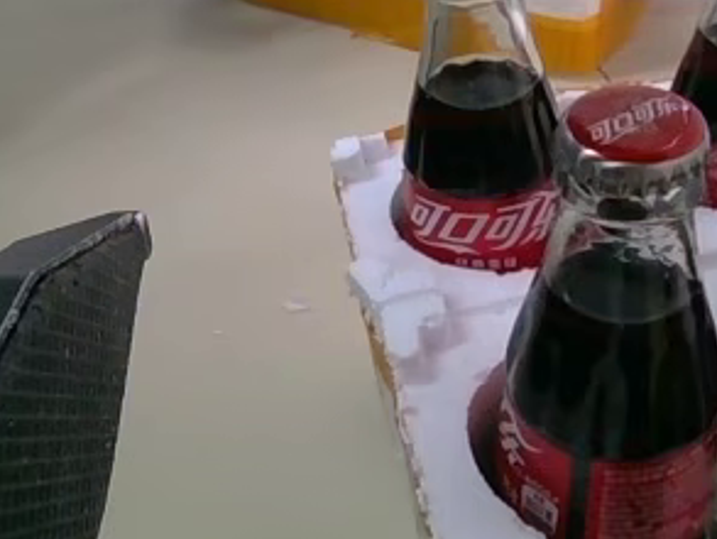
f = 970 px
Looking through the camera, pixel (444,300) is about 26.6 centimetres away.
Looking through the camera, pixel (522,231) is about 28.4 centimetres away.
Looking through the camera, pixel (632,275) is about 19.1 centimetres away.
